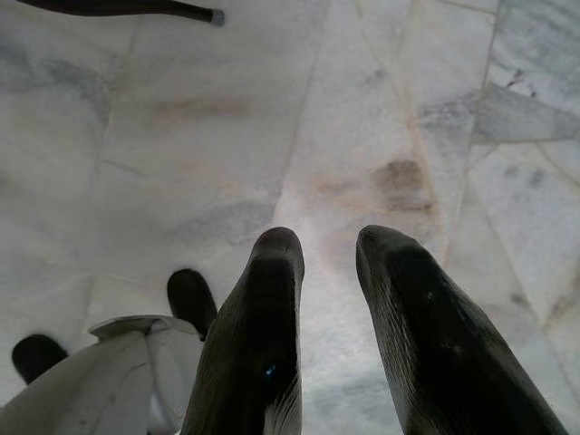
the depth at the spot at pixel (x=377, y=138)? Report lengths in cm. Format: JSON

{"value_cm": 68.4}

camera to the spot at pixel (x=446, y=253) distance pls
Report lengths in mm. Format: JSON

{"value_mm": 677}

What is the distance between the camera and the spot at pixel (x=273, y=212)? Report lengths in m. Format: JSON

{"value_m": 0.665}

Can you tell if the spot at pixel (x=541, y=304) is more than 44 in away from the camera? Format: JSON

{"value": false}

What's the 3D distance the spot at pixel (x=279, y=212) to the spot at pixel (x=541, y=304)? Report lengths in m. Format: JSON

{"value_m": 0.521}

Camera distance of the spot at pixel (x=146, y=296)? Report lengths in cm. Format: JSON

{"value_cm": 64.6}

